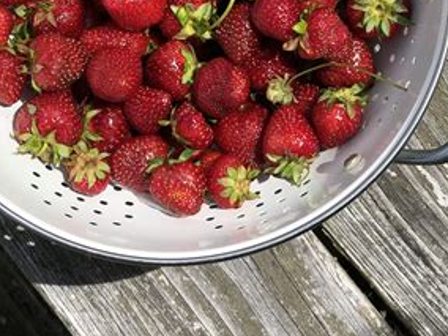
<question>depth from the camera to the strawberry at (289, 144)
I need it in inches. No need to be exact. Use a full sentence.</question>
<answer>The strawberry at (289, 144) lies at roughly 31 inches from the camera.</answer>
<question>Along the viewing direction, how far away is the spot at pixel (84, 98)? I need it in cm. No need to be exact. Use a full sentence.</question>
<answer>The camera is separated from the spot at pixel (84, 98) by 83 centimetres.</answer>
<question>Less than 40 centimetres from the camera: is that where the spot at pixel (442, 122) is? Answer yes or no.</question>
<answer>No.</answer>
